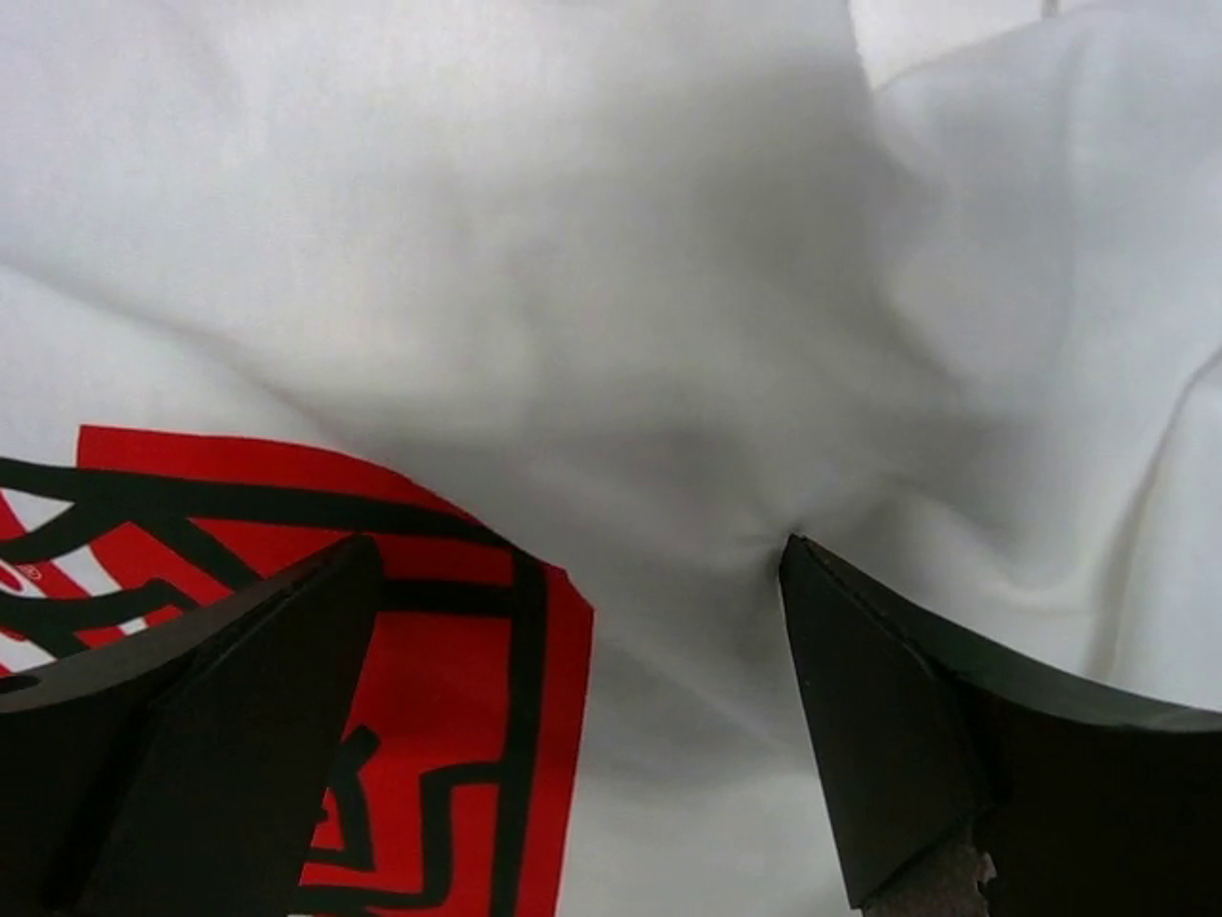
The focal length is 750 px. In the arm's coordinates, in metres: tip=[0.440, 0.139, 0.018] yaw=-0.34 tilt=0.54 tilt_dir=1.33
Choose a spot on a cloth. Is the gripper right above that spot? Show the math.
Cloth: pixel (608, 272)
Going straight down, the gripper lands at: (581, 546)
Offset right in the image: about 0.006 m
Offset up in the image: about 0.054 m
Image right, in the arm's axes = (cos(yaw), sin(yaw)) = (cos(-0.34), sin(-0.34)) = (0.943, -0.333)
Image up, in the arm's axes = (-sin(yaw), cos(yaw)) = (0.333, 0.943)
Move = offset right * image right + offset up * image up = 0.006 * (0.943, -0.333) + 0.054 * (0.333, 0.943) = (0.024, 0.049) m
Goal = tip + move = (0.440, 0.139) + (0.024, 0.049) = (0.464, 0.188) m
Length of the move = sqrt(0.024^2 + 0.049^2) = 0.055 m
Lined up (within 0.02 m)? 0.055 >= 0.02, so no
